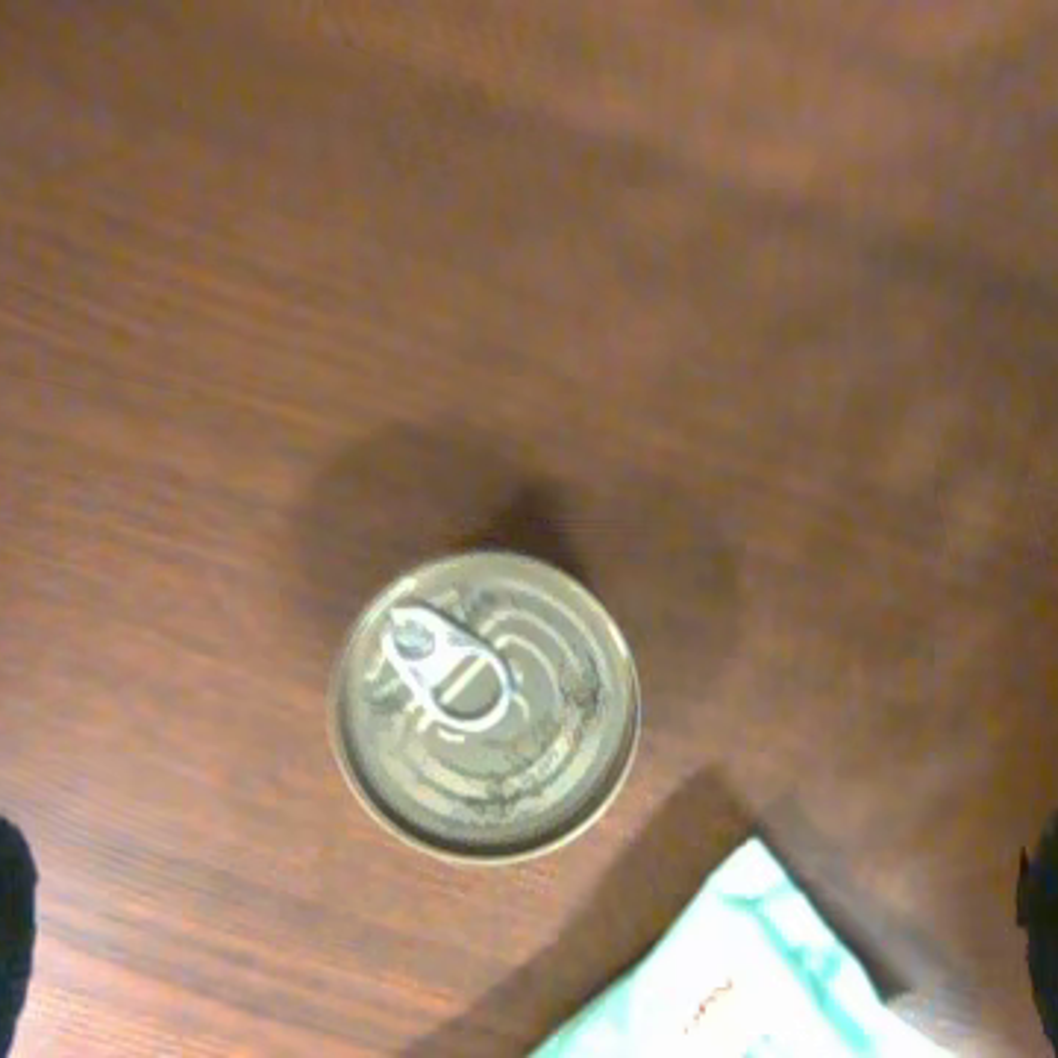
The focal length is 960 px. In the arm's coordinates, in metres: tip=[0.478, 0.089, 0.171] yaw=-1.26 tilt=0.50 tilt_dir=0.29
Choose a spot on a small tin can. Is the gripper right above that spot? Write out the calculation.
Small tin can: at (483, 686)
Going straight down, the gripper lands at: (550, 691)
Offset right in the picture: about -0.017 m
Offset up in the picture: about 0.001 m
Picture right, in the arm's axes = (cos(yaw), sin(yaw)) = (cos(-1.26), sin(-1.26)) = (0.306, -0.952)
Picture up, in the arm's axes = (-sin(yaw), cos(yaw)) = (0.952, 0.306)
Move = offset right * picture right + offset up * picture up = -0.017 * (0.306, -0.952) + 0.001 * (0.952, 0.306) = (-0.004, 0.016) m
New position = tip + move = (0.478, 0.089) + (-0.004, 0.016) = (0.474, 0.105) m
Length of the move = sqrt((-0.004)^2 + 0.016^2) = 0.016 m
Lined up (within 0.02 m)? 0.016 < 0.02, so yes
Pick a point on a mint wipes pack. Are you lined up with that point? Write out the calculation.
Mint wipes pack: at (750, 985)
Going straight down, the gripper lands at: (550, 691)
Offset right in the picture: about 0.052 m
Offset up in the picture: about -0.077 m
Picture right, in the arm's axes = (cos(yaw), sin(yaw)) = (cos(-1.26), sin(-1.26)) = (0.306, -0.952)
Picture up, in the arm's axes = (-sin(yaw), cos(yaw)) = (0.952, 0.306)
Move = offset right * picture right + offset up * picture up = 0.052 * (0.306, -0.952) + (-0.077) * (0.952, 0.306) = (-0.057, -0.073) m
New position = tip + move = (0.478, 0.089) + (-0.057, -0.073) = (0.421, 0.016) m
Length of the move = sqrt((-0.057)^2 + (-0.073)^2) = 0.093 m
Lined up (within 0.02 m)? 0.093 >= 0.02, so no
